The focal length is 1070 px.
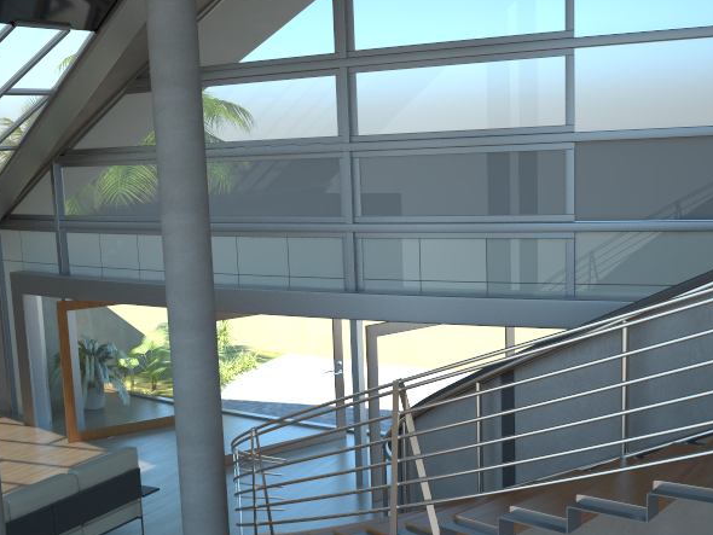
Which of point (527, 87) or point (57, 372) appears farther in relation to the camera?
point (57, 372)

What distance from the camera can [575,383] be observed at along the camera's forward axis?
5.97m

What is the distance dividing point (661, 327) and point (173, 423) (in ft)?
35.2

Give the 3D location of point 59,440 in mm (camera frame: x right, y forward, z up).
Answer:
(-4138, 14644, -2405)

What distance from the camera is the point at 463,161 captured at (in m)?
11.3

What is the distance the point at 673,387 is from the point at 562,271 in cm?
549

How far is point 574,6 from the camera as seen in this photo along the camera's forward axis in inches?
418

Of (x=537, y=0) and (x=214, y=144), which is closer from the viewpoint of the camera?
(x=537, y=0)

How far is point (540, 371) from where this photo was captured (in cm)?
617

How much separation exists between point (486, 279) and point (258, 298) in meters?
2.74

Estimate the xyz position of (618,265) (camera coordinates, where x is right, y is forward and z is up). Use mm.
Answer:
(2576, 10751, 16)

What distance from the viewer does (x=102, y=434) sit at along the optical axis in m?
14.7

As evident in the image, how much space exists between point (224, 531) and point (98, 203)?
22.6 feet

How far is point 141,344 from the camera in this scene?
49.0 feet

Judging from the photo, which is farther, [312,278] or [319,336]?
[319,336]

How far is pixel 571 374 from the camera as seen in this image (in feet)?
19.7

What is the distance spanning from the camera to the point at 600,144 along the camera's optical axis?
35.1ft

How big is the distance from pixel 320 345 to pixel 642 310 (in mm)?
9904

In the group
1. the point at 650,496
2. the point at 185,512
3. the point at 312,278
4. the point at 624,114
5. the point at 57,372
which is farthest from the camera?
the point at 57,372

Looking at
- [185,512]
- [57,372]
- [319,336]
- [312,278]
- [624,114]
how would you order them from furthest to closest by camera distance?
[57,372] → [319,336] → [312,278] → [624,114] → [185,512]

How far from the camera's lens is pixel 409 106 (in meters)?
11.5

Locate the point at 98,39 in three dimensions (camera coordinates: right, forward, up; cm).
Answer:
(-282, 1175, 249)

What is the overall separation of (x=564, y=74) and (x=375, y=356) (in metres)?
3.47
